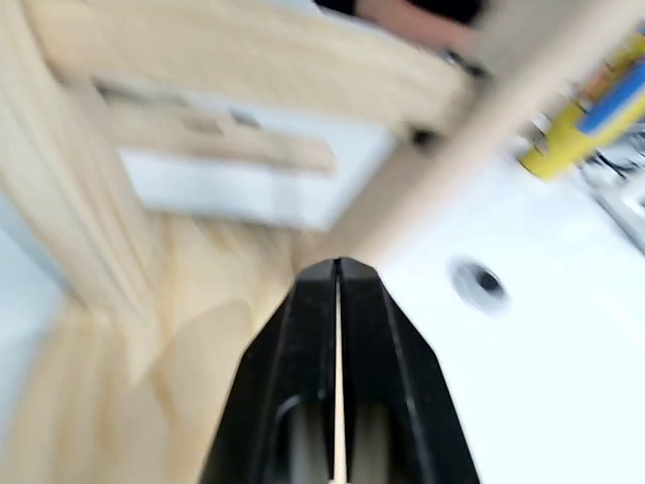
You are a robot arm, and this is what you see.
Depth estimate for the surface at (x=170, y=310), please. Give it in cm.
16.0 centimeters

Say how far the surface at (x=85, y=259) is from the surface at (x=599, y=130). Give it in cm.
53.6 centimeters

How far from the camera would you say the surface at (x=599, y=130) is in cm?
38.3 centimeters

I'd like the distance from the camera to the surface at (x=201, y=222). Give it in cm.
19.7 centimeters

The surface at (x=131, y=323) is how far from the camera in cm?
14.9 centimeters

